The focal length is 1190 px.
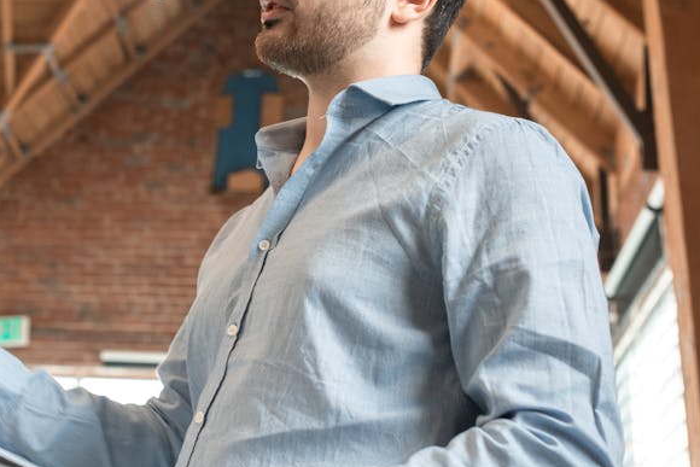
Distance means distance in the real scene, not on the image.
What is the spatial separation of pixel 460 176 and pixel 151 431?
0.55 m

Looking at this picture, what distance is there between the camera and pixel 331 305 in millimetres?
1176

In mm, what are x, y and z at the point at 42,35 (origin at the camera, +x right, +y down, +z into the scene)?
(-2163, -1393, 8269)

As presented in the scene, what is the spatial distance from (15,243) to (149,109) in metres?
1.45

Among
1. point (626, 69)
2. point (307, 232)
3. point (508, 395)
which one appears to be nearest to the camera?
point (508, 395)

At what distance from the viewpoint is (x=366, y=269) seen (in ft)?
3.89

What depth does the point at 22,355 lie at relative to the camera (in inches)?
333

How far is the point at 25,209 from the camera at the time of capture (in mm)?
8941

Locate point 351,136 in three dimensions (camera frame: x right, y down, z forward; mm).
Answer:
(2, -110, 1360)

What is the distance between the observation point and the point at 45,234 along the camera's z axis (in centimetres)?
886

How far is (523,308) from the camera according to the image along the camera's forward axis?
1085mm

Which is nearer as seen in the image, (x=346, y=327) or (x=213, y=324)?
(x=346, y=327)

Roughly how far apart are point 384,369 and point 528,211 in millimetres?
205

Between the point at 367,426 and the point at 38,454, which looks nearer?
the point at 367,426

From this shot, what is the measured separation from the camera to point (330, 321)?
1.17 m

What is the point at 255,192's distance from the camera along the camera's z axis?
29.0 feet

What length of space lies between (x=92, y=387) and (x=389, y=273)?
24.6ft

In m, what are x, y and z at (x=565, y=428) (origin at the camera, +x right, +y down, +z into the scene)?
(0.19, 0.17, 1.05)

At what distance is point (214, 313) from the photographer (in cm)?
140

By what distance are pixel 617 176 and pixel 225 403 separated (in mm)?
5930

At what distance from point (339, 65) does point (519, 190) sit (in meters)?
0.39

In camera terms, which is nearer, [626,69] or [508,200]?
[508,200]

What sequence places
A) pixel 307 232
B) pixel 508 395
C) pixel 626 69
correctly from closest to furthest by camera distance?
pixel 508 395 → pixel 307 232 → pixel 626 69
